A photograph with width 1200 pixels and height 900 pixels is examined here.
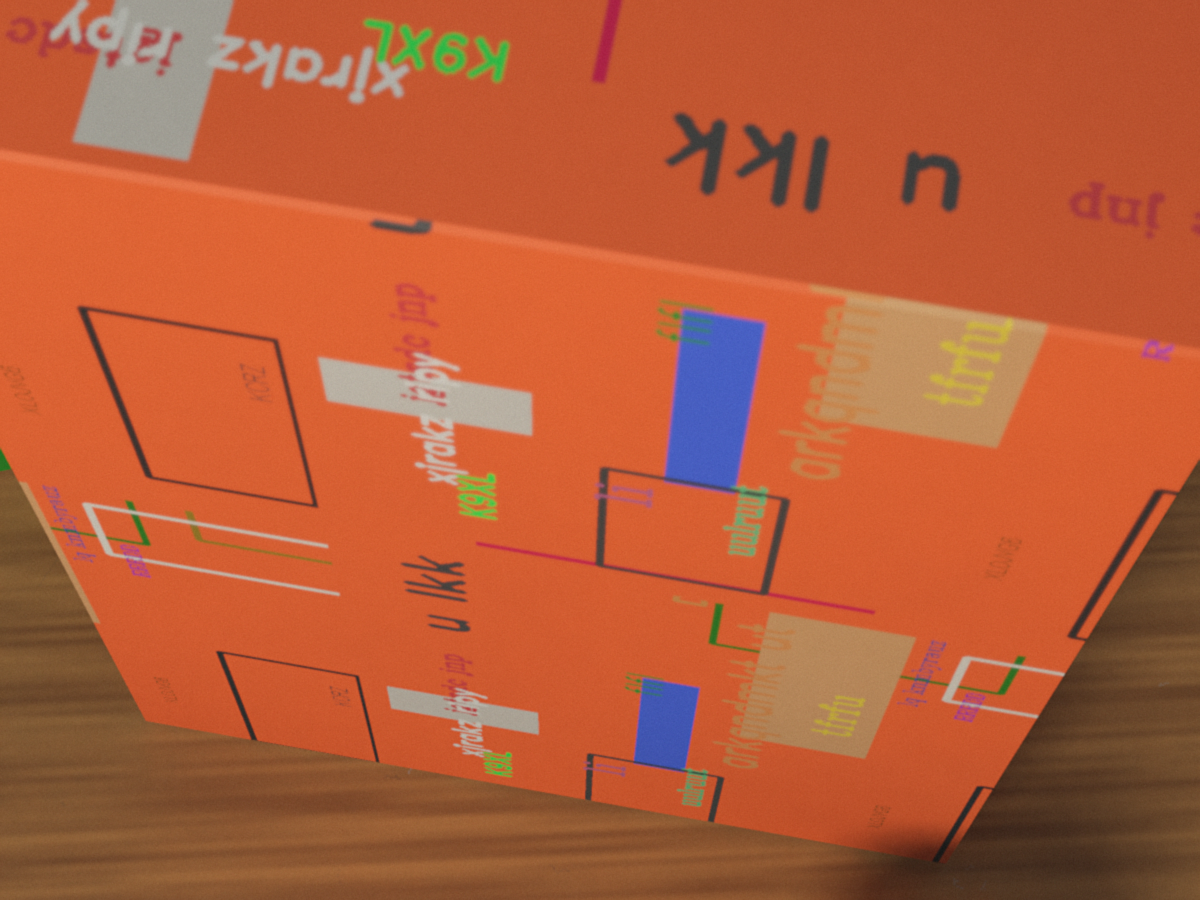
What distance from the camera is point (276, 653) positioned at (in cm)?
41.2

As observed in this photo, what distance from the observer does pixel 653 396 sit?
0.29m

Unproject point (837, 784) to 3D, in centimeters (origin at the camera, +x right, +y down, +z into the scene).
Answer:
(4.2, 5.9, 42.4)

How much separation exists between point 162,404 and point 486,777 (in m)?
0.16

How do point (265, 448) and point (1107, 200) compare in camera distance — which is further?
point (265, 448)

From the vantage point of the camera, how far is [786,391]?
0.925 feet

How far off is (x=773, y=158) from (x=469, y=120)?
0.03 metres

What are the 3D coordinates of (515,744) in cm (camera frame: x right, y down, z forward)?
(-1.5, 5.3, 43.7)

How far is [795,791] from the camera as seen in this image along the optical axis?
1.418 ft

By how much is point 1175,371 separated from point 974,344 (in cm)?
2.2

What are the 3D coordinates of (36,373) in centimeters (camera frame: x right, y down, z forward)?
(-7.4, -1.0, 31.7)

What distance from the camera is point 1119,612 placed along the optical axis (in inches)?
18.91

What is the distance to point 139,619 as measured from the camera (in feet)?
1.34

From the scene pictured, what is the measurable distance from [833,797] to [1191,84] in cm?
19.4

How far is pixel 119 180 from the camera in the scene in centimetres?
26.3

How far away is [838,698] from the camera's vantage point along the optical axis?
1.249 feet

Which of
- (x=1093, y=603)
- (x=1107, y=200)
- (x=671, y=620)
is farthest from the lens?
(x=671, y=620)

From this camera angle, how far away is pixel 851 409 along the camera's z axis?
28.3cm

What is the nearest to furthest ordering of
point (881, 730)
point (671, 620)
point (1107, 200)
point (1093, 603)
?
point (1107, 200) < point (1093, 603) < point (671, 620) < point (881, 730)

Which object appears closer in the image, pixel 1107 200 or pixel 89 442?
pixel 1107 200

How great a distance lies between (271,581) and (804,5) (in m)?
0.15

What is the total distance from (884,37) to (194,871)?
0.25m

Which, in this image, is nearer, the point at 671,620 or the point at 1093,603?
the point at 1093,603
